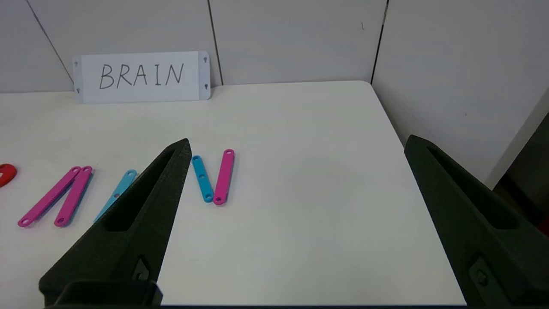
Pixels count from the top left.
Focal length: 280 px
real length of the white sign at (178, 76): 34.2 cm.
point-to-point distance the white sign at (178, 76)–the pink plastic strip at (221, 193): 37.6 cm.
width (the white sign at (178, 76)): 11.4 cm.
